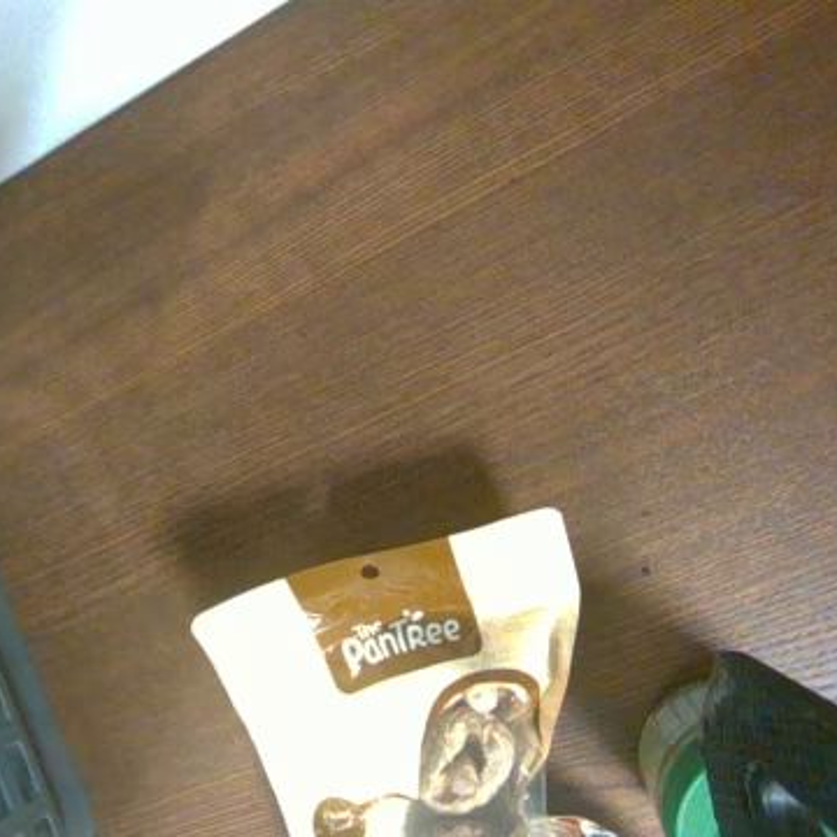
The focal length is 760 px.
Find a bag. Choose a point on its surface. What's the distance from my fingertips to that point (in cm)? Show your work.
Where the fingertips would meet: at (317, 692), depth ≈ 9.5 cm
Bag: at (389, 659), depth ≈ 32.5 cm
Ahead = object depth - fingertip depth = 32.5 - 9.5 = 23.0 cm
Right of the fingertips ≈ 3.1 cm
Down from the fingertips ≈ 7.0 cm
Total distance = √(ahead² + right² + down²) = √(23.0² + 3.1² + 7.0²) = 24.2 cm
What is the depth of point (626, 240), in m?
0.342
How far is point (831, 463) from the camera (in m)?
0.313
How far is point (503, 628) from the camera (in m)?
0.314
